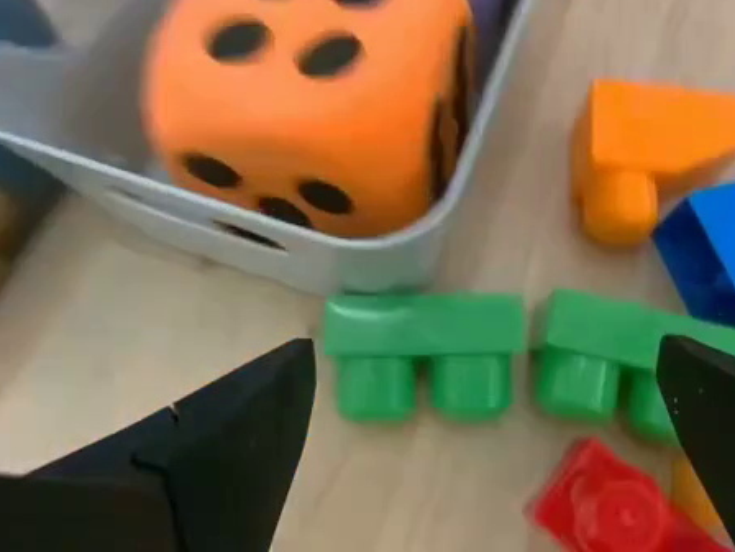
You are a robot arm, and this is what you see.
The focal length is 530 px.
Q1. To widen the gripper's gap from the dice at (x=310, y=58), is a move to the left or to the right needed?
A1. Right

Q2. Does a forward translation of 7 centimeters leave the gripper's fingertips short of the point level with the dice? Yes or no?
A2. No

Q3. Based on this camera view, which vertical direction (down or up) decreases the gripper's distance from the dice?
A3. Up

